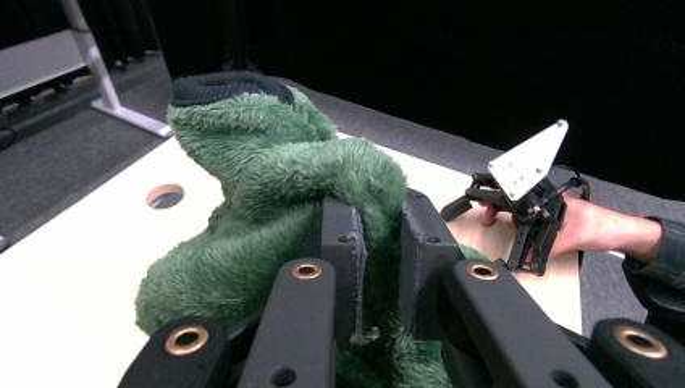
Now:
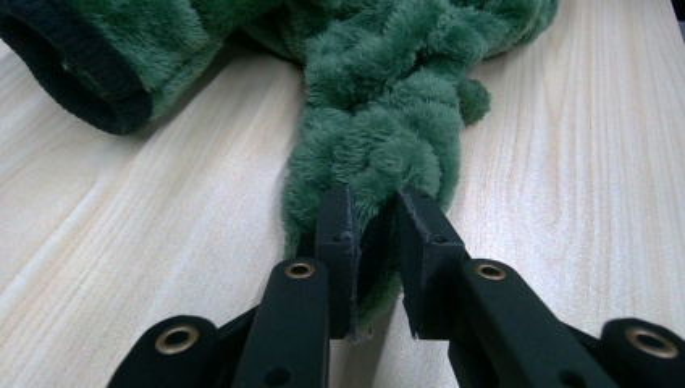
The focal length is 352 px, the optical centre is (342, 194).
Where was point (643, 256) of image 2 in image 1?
out of view
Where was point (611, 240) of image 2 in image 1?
out of view
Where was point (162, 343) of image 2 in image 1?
on the gripper
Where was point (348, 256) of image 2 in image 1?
on the gripper
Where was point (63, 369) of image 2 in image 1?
out of view
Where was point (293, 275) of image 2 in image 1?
on the gripper
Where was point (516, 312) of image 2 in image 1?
on the gripper
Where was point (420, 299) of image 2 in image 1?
on the gripper
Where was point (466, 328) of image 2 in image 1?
on the gripper
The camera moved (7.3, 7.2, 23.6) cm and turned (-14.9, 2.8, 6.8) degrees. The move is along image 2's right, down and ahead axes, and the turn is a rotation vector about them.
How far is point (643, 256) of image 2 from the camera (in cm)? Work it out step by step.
Match in image 1: out of view, so can't triangulate
Depth ≈ 12.2 cm
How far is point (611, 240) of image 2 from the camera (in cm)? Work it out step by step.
Match in image 1: out of view, so can't triangulate
Depth ≈ 12.4 cm
